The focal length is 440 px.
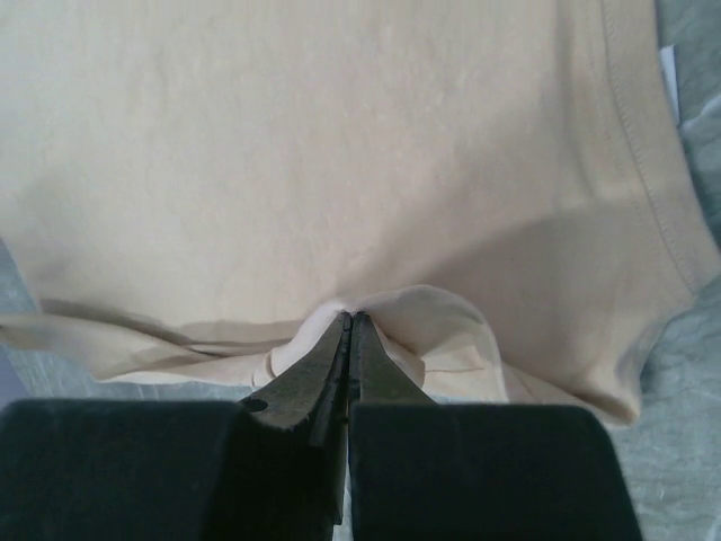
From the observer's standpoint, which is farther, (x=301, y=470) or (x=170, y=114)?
(x=170, y=114)

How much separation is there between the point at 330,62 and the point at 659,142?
165 mm

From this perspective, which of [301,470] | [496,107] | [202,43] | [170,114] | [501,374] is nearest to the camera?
[301,470]

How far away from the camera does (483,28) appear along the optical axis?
0.654 feet

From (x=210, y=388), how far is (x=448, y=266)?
28.2cm

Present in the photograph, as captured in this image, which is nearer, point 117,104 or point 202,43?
point 202,43

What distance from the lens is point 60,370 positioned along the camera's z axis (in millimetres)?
585

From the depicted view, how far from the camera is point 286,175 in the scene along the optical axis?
28.4cm

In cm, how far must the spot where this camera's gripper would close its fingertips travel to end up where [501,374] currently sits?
12.1

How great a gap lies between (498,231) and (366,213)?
0.257 ft

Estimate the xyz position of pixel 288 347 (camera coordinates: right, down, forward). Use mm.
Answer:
(-61, 60, 335)

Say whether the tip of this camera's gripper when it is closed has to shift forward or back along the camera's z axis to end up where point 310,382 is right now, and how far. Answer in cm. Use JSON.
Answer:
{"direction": "back", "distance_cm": 6.2}

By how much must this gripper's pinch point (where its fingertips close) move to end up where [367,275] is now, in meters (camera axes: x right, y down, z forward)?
(0.004, -0.014, 0.131)

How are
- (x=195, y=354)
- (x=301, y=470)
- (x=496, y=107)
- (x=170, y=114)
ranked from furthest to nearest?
1. (x=195, y=354)
2. (x=170, y=114)
3. (x=496, y=107)
4. (x=301, y=470)

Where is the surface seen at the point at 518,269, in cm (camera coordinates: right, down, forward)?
(7.8, 0.1, 23.2)

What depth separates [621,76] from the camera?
7.14 inches

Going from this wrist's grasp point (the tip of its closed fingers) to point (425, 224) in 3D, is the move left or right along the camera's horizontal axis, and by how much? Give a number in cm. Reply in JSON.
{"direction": "right", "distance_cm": 3.6}

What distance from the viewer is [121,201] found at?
38.2cm

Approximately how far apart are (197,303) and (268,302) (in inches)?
3.33

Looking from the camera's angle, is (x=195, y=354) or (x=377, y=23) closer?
(x=377, y=23)

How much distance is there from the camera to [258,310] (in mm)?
344

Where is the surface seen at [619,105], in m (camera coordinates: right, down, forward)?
(0.105, -0.069, 0.185)

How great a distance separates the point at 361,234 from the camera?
10.71 inches

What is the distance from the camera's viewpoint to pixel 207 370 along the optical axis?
1.263 feet

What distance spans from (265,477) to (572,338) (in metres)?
0.220

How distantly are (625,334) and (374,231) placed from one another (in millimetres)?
144

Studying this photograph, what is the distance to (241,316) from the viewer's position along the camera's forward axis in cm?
35.6
